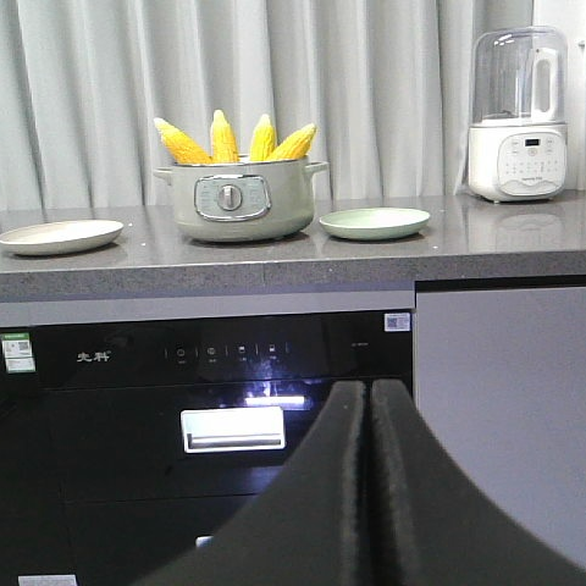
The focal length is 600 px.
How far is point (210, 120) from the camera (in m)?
1.445
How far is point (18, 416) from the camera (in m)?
0.968
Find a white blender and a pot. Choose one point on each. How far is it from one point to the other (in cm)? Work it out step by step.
White blender: pixel (518, 134), depth ≈ 128.2 cm
Pot: pixel (232, 202), depth ≈ 96.0 cm
Offset across the image ≈ 55.9 cm
Depth offset = 128.2 - 96.0 = 32.2 cm
Straight-line distance = sqrt(offset across the image^2 + depth offset^2) = sqrt(55.9^2 + 32.2^2) = 64.5 cm
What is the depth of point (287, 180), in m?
1.007
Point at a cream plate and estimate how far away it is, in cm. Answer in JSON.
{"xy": [72, 243], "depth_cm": 97.8}
